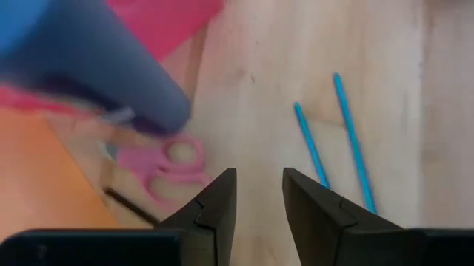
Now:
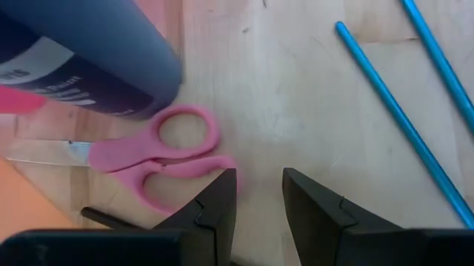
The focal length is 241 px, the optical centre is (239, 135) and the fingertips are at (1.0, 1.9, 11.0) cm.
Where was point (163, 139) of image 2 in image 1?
[168, 155]
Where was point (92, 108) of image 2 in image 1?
[124, 126]
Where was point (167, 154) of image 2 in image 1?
[169, 166]
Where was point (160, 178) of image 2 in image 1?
[161, 181]
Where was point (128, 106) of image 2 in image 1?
[147, 129]
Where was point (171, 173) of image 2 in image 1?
[169, 179]
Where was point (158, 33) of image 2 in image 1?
[178, 86]
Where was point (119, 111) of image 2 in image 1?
[141, 131]
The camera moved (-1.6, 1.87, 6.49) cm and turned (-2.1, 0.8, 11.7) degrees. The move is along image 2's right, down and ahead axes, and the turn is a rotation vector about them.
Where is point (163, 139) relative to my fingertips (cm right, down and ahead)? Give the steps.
Same point in image 1: (168, 155)
Lens distortion: small
Without the rotation = (168, 155) rotated by (2.1, -0.8, -11.7) degrees = (169, 161)
Disparity in y = 161 − 139 = 22 px
Pixels from centre = 161 − 135 = 26 px
Depth = (focal length × move down − pixels from centre × move ahead) / disparity = (241 × 1.87 − 26 × 6.49) / 22 = (450.67 − 168.74) / 22 = 281.93 / 22 = 12.8 cm
Right of the camera = (x − centre x) × depth / focal length = (163 − 239) × 12.8 / 241 = -4.0 cm
Down from the camera = (y − centre y) × depth / focal length = (139 − 135) × 12.8 / 241 = 0.2 cm
Offset = (right, down, depth) − fingertips = (-4.0, 0.2, 12.8) − (1.0, 1.9, 11.0) = (-5.0, -1.7, 1.8) cm
Would closing now pinch that exact spot? no
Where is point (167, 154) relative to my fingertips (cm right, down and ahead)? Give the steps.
Same point in image 1: (169, 166)
Lens distortion: small
Without the rotation = (169, 166) rotated by (2.1, -0.8, -11.7) degrees = (173, 171)
Disparity in y = 171 − 154 = 17 px
Pixels from centre = 171 − 135 = 36 px
Depth = (focal length × move down − pixels from centre × move ahead) / disparity = (241 × 1.87 − 36 × 6.49) / 17 = (450.67 − 233.64) / 17 = 217.03 / 17 = 12.8 cm
Right of the camera = (x − centre x) × depth / focal length = (167 − 239) × 12.8 / 241 = -3.8 cm
Down from the camera = (y − centre y) × depth / focal length = (154 − 135) × 12.8 / 241 = 1.0 cm
Offset = (right, down, depth) − fingertips = (-3.8, 1.0, 12.8) − (1.0, 1.9, 11.0) = (-4.8, -0.9, 1.8) cm
Would closing now pinch that exact spot? no
